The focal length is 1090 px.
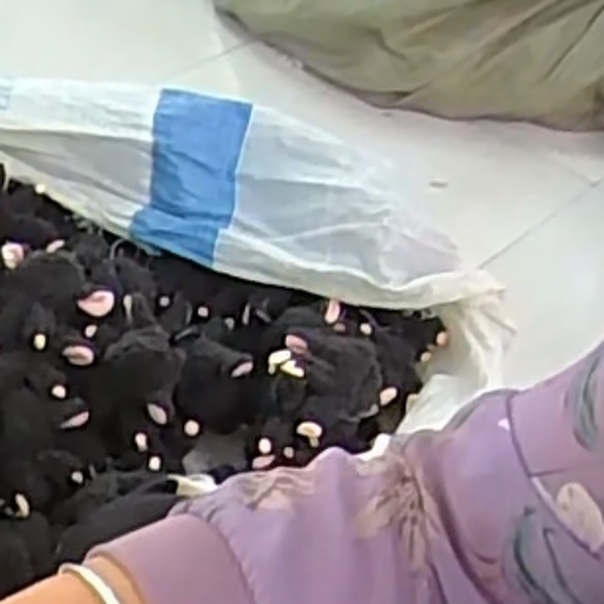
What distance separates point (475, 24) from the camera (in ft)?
5.082

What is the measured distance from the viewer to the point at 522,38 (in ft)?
5.142

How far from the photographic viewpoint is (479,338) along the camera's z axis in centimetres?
119.0

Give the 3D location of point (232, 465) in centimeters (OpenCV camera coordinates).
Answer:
(-7.1, 16.6, 111.1)

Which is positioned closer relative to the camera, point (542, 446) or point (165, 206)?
point (542, 446)

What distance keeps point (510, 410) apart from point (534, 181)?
1185mm

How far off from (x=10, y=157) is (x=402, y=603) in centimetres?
95.6

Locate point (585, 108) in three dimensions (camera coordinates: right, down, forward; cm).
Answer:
(41.2, -28.1, 160.0)

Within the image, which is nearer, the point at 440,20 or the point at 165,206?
the point at 165,206

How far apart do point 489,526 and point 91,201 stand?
929 mm

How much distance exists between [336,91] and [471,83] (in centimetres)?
19.6

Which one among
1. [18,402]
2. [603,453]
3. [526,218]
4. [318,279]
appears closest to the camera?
[603,453]

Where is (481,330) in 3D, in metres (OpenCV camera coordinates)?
(0.195, 0.031, 1.197)

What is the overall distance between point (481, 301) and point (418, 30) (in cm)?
54.3

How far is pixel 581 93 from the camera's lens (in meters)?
1.588

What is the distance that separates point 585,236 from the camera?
1478 mm

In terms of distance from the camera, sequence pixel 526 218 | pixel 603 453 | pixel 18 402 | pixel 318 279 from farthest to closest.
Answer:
pixel 526 218
pixel 318 279
pixel 18 402
pixel 603 453

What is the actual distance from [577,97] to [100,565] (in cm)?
136.0

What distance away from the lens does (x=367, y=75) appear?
1.584 m

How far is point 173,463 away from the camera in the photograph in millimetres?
1068

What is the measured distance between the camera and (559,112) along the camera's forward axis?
63.12 inches

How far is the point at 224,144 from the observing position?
127.6 centimetres

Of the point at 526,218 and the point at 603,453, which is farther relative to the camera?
the point at 526,218
